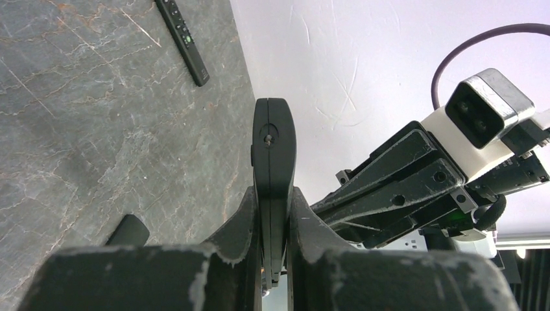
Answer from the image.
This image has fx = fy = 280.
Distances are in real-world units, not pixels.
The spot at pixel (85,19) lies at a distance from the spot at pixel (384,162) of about 31.3cm.
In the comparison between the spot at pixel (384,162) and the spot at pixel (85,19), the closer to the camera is the spot at pixel (384,162).
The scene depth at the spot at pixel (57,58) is 24.2cm.
